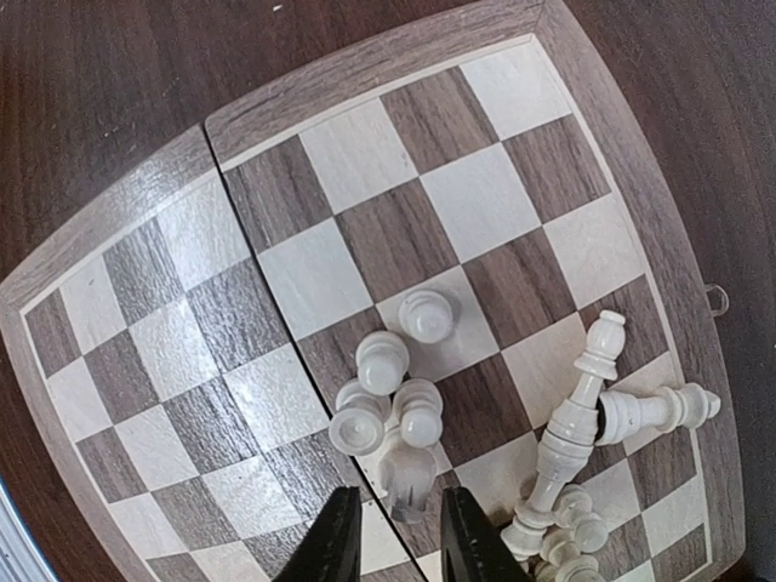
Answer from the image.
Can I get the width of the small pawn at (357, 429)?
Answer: 1.2 cm
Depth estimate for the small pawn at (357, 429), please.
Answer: 9.8 cm
